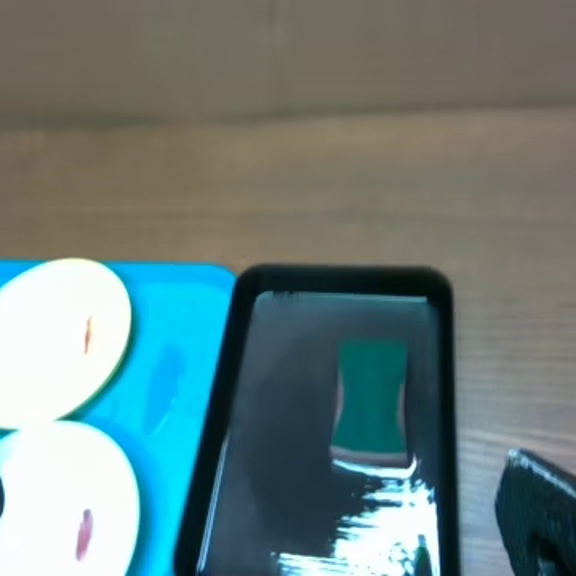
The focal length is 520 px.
Pushed sideways the short way to the frame's border, which border does the plate near <44, 344> hit, right or left?
Answer:
left
Compared with the sponge, is the plate near <44, 344> the object that calls for a wider grip from the robot hand?
Answer:
yes
